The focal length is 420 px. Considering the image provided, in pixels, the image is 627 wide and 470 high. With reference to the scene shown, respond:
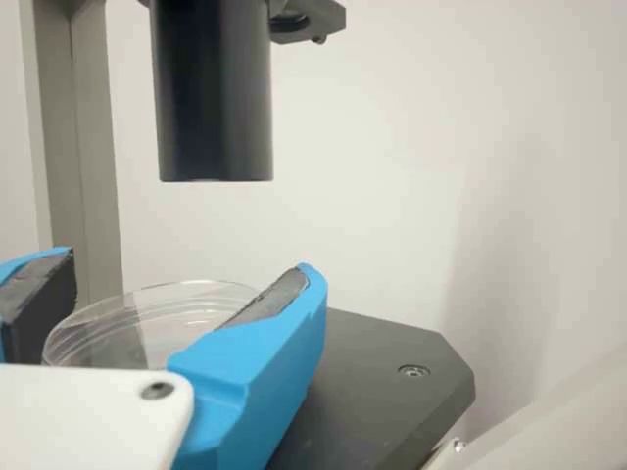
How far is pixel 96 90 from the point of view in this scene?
251 mm

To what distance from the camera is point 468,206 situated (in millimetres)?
262

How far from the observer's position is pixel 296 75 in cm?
29.9

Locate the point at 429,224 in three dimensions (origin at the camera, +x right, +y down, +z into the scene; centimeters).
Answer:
(7.5, -0.6, 27.6)

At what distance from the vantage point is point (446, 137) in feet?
0.85

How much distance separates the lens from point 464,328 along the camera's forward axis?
28.0cm

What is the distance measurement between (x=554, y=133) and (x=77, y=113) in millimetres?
265

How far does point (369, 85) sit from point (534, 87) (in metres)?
0.10

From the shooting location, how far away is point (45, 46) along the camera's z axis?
229 millimetres

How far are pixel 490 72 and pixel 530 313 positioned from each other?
0.14 meters

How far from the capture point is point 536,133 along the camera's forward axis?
238 mm

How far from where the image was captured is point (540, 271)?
0.25 meters

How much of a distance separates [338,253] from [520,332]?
12.8 cm

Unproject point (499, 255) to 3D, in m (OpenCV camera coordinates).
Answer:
(0.112, 0.013, 0.260)

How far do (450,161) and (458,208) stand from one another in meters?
0.03

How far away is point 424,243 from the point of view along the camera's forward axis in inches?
11.04

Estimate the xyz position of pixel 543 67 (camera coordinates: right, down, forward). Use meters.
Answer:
(0.122, -0.089, 0.231)

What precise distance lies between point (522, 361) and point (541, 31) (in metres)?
0.19
